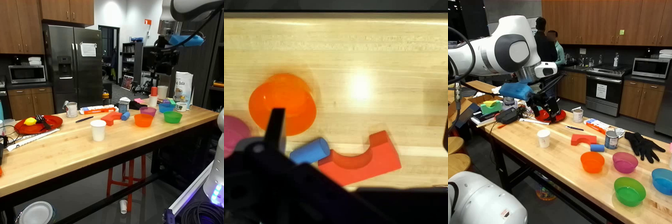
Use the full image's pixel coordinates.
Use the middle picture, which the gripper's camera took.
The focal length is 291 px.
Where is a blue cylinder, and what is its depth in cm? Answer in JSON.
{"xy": [310, 150], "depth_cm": 56.9}
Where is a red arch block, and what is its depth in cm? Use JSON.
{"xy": [366, 165], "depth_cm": 57.2}
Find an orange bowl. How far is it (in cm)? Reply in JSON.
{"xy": [282, 101], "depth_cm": 54.4}
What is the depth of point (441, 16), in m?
0.463
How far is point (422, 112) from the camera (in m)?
0.543
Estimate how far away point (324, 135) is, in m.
0.587
